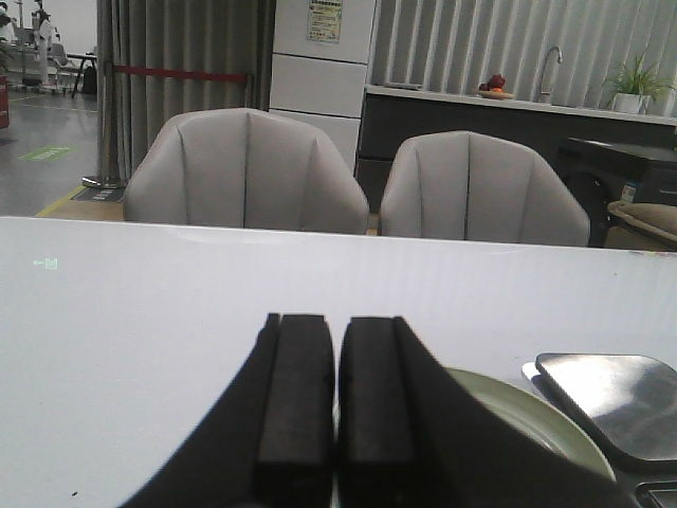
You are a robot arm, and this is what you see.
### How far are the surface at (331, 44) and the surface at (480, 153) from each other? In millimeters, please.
~2068 mm.

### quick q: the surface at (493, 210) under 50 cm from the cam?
No.

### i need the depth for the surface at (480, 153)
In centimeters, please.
~125.5 cm.

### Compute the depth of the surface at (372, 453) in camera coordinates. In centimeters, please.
~7.7 cm.

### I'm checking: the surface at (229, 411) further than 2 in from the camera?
Yes.

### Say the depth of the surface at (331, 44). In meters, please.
~3.071 m.

